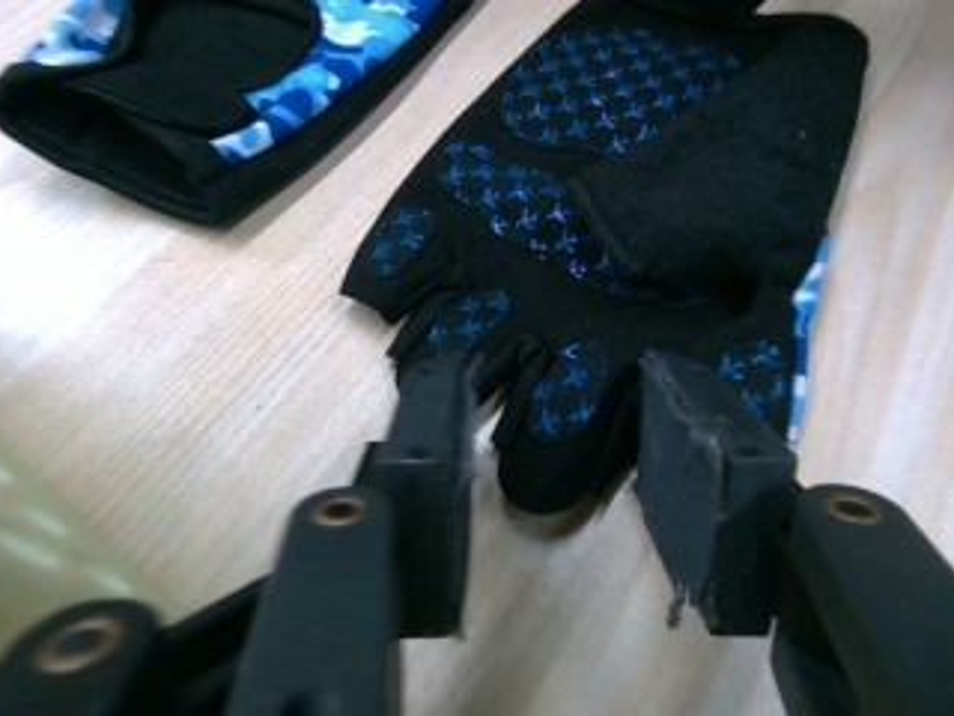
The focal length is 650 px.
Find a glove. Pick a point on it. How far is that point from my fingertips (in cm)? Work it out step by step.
Where the fingertips would meet: at (562, 401), depth ~ 11.4 cm
Glove: at (597, 234), depth ~ 12.1 cm
Ahead = object depth - fingertip depth = 12.1 - 11.4 = 0.7 cm
Right of the fingertips ~ 0.7 cm
Down from the fingertips ~ -3.1 cm
Total distance = sqrt(ahead**2 + right**2 + down**2) = sqrt(0.7**2 + 0.7**2 + (-3.1)**2) = 3.3 cm
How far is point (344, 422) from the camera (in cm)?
12.4
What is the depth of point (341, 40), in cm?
16.1
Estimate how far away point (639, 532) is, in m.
0.109
